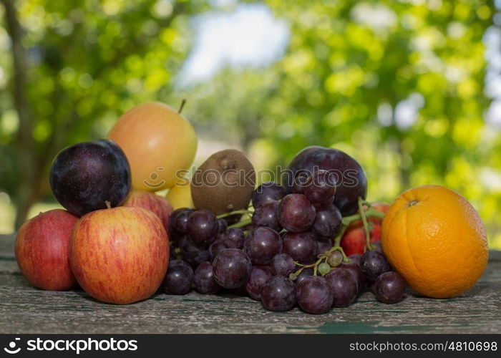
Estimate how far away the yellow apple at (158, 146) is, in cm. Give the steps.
Edge pixels: (137, 105), (175, 184)
Physical size: about 7.2 cm
Size in the image = sqrt((175 - 137)^2 + (184 - 105)^2) = 88 px
Focal length: about 1060 px
Depth = focal length * physical size / size in the image = 1060 * 7.2 / 88 = 86.7 cm
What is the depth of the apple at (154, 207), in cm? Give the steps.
Edge pixels: (122, 203), (168, 231)
Physical size: about 4.1 cm
Size in the image = sqrt((168 - 122)^2 + (231 - 203)^2) = 54 px
Depth = focal length * physical size / size in the image = 1060 * 4.1 / 54 = 80.5 cm
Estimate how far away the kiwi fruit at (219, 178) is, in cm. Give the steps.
Edge pixels: (222, 150), (222, 214)
Physical size: about 4.9 cm
Size in the image = 214 - 150 = 64 px
Depth = focal length * physical size / size in the image = 1060 * 4.9 / 64 = 81.2 cm
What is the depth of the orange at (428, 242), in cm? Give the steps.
Edge pixels: (434, 185), (435, 298)
Physical size: about 7.9 cm
Size in the image = sqrt((435 - 434)^2 + (298 - 185)^2) = 113 px
Depth = focal length * physical size / size in the image = 1060 * 7.9 / 113 = 74.1 cm
